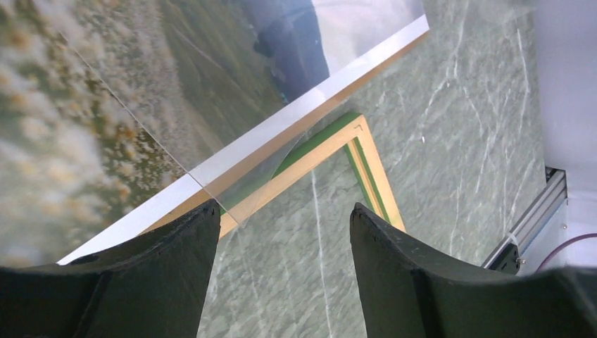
Query: Estimate the distance between the camera and the spot at (204, 139). Reply in plain English.
Result: The spot at (204, 139) has a depth from the camera of 223 millimetres.
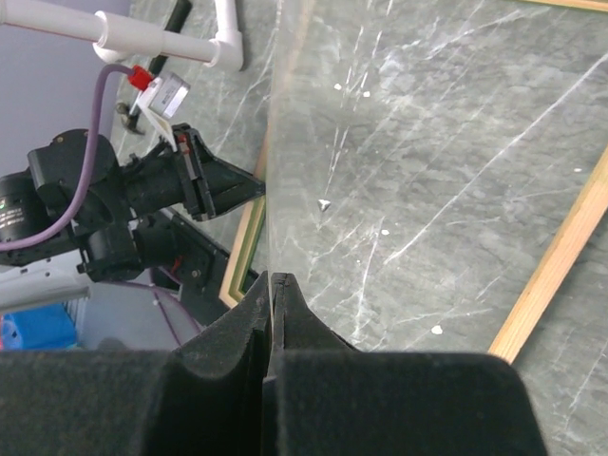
Query: Estimate the distance between the camera and the spot at (408, 205). Reply in plain English.
Result: The spot at (408, 205) has a depth from the camera of 406 millimetres.
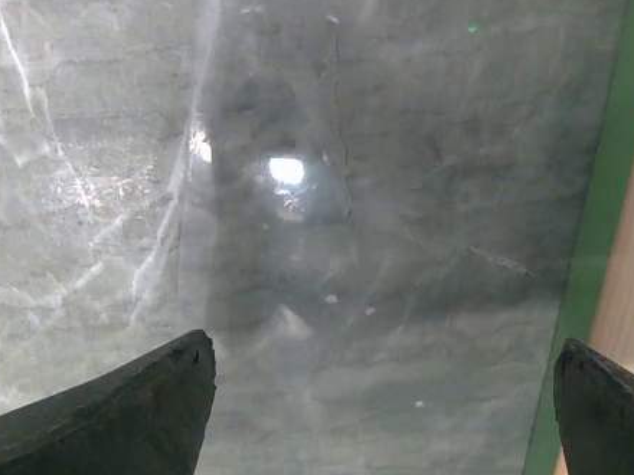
Query: Estimate the distance between the camera and the spot at (422, 159). Reply in plain English.
Result: The spot at (422, 159) has a depth from the camera of 147 millimetres.
